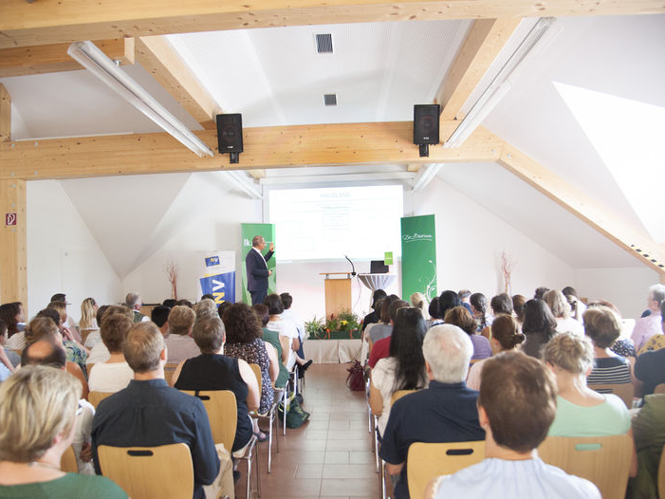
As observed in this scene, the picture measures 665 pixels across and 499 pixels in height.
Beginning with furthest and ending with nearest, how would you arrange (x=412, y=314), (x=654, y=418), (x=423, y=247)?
1. (x=423, y=247)
2. (x=412, y=314)
3. (x=654, y=418)

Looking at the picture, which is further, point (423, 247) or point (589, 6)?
point (423, 247)

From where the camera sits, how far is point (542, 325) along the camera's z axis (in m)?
3.28

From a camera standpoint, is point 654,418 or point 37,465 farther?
point 654,418

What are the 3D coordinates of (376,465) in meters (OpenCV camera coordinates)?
(0.31, 1.55, 3.42)

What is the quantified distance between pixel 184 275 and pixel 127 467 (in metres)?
8.62

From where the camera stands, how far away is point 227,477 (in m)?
2.33

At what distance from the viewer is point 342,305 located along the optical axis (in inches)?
314

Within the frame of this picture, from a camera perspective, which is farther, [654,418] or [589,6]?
[589,6]

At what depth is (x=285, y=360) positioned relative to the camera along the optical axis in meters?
4.13

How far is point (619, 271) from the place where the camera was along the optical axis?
8.00m

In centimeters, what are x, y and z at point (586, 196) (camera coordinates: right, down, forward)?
(317, -66, 601)

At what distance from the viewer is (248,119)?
691cm

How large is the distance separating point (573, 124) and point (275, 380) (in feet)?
12.8

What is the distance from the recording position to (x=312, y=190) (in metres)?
9.50

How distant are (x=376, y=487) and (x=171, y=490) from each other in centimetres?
171

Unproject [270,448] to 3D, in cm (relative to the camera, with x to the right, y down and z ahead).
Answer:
(-46, 148, 351)

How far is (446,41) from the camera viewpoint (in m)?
4.55

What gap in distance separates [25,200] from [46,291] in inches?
60.4

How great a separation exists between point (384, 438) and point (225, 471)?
2.98ft

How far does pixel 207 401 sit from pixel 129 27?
2.26 metres

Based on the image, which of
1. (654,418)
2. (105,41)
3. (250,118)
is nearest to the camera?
(654,418)

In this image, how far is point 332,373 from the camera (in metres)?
6.39
